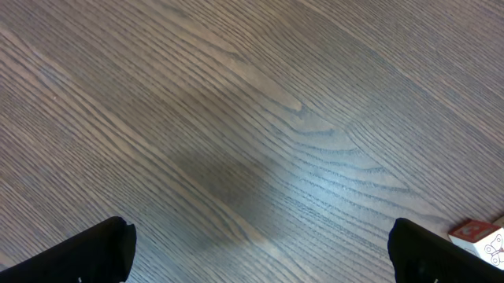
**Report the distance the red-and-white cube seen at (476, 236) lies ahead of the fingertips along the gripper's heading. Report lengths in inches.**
Looks like 3.7 inches.

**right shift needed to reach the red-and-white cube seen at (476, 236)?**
yes

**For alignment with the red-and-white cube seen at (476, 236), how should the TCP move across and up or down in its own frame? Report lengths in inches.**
You'd move 7.8 inches to the right and 4.0 inches down.

